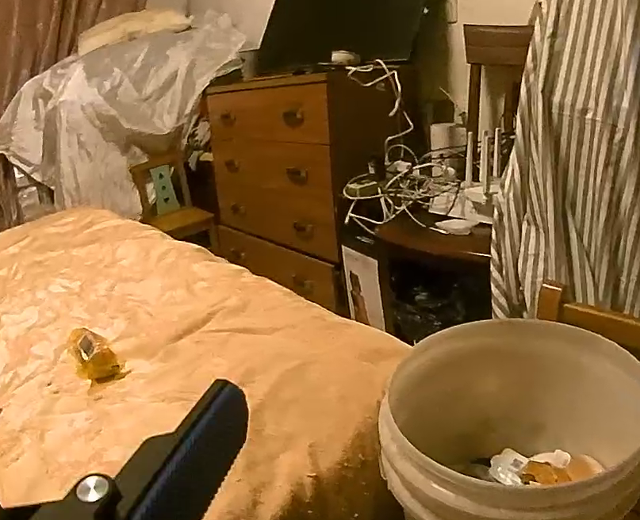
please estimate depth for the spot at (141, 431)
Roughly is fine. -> Somewhere near 0.4 m.
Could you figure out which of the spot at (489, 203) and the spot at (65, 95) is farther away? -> I'd go with the spot at (65, 95).
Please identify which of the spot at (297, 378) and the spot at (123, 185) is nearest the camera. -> The nearer one is the spot at (297, 378).
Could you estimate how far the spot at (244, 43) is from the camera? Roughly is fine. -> 2.2 m from the camera.
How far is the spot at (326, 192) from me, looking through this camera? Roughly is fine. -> 1.5 m.
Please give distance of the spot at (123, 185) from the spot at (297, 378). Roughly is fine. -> They're about 1.8 m apart.
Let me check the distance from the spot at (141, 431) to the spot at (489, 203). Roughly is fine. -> My estimate is 0.9 m.
